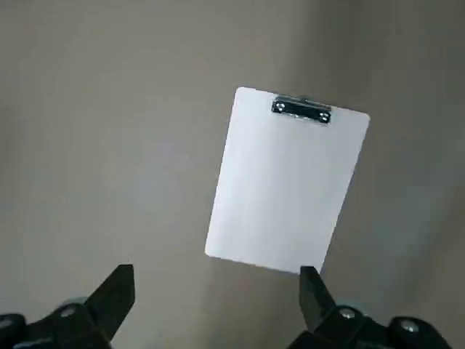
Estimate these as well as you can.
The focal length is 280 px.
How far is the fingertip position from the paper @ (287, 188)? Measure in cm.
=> 35.6cm from the fingertips.
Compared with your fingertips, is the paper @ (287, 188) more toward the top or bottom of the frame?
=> The paper @ (287, 188) is closer to the top edge than the fingertips.
